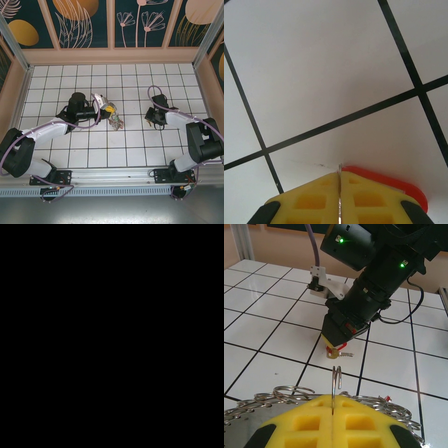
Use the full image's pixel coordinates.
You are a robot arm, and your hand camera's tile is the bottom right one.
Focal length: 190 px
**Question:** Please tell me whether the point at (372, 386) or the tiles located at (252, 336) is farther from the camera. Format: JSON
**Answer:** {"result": "tiles located at (252, 336)"}

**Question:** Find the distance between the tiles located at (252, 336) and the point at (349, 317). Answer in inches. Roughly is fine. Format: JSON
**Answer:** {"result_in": 9}

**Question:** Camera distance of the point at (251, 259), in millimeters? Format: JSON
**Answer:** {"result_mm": 722}

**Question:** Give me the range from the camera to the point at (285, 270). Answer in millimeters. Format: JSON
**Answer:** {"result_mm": 629}

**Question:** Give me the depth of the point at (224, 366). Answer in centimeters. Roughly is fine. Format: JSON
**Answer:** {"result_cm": 32}

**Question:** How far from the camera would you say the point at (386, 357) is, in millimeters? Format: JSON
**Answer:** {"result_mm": 367}

